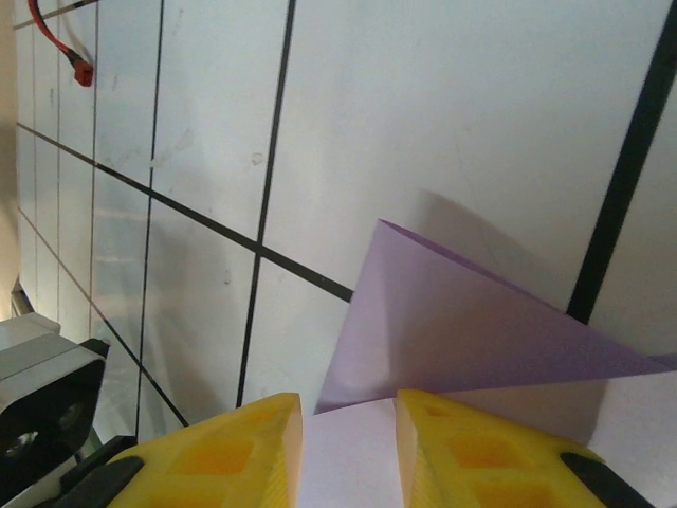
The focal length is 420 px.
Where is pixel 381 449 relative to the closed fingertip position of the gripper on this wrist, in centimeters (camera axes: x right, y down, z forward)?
(0.9, 1.5, 1.6)

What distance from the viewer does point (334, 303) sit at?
0.397ft

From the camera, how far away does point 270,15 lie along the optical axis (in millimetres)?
134

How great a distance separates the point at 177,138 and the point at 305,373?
123mm

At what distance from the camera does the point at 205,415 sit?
183 millimetres

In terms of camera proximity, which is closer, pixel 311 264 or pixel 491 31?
pixel 491 31

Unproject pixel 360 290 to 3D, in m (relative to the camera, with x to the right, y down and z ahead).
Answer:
(0.006, 0.008, 0.107)

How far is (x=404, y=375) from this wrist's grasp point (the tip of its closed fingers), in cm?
1.6

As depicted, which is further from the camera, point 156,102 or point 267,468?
point 156,102

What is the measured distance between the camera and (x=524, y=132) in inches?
3.17

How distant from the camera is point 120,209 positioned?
24.7cm

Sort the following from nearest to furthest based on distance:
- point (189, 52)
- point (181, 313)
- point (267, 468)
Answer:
point (267, 468) < point (189, 52) < point (181, 313)

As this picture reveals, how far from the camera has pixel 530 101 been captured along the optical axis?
79 mm

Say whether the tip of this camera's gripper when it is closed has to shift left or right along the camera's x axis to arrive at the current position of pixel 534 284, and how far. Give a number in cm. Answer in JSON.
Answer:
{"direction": "right", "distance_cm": 3.6}

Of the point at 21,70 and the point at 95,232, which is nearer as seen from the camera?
the point at 95,232

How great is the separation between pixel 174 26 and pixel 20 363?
0.148 metres

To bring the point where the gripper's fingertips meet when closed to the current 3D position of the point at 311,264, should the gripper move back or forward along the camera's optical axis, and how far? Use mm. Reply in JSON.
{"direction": "forward", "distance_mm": 34}

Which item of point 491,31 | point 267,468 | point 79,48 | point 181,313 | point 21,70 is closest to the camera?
point 267,468

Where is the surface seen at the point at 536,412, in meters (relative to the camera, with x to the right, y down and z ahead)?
(0.039, 0.030, 0.080)

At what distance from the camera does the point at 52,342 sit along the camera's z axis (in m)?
0.152

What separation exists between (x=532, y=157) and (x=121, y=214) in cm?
23.5

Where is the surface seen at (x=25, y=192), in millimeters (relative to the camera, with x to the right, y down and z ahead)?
(-355, -75, 471)

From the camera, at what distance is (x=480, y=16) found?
0.279 feet

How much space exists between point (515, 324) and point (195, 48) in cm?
16.4

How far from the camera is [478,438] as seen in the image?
0.070 metres

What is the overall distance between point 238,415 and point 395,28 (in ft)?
0.308

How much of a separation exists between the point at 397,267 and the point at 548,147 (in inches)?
1.57
